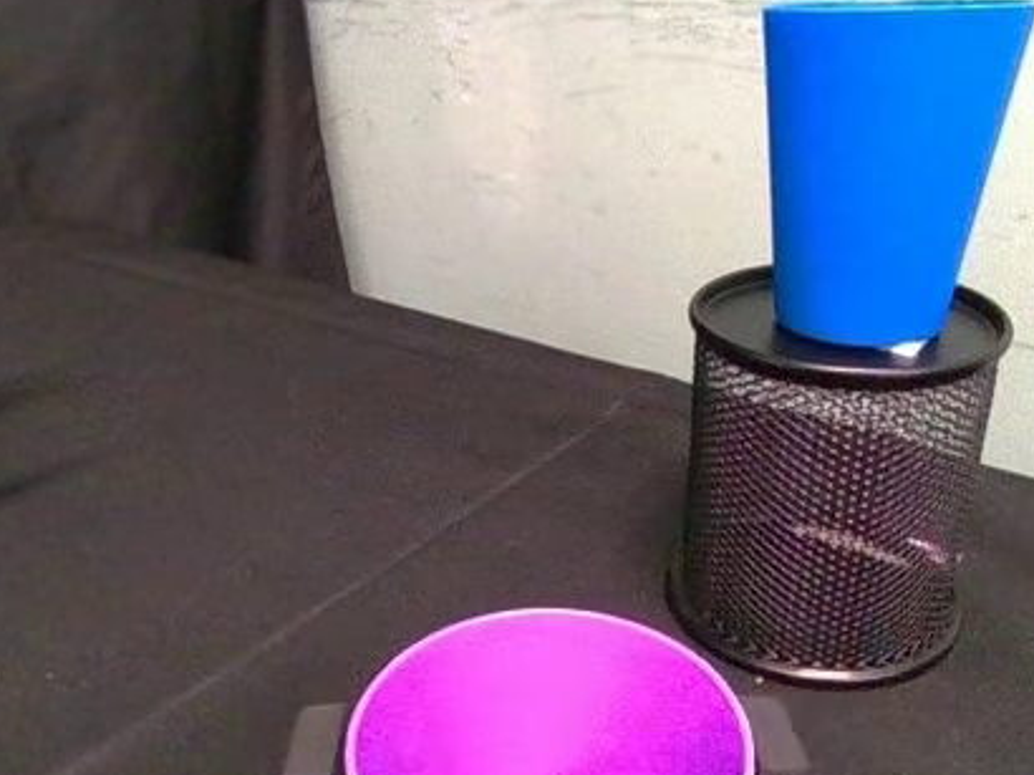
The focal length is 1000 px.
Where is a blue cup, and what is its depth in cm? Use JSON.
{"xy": [886, 92], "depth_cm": 22.3}
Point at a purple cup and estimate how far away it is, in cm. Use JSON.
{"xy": [551, 763], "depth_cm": 17.1}
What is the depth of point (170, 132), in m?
0.879
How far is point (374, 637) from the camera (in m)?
0.307
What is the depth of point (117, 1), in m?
0.811
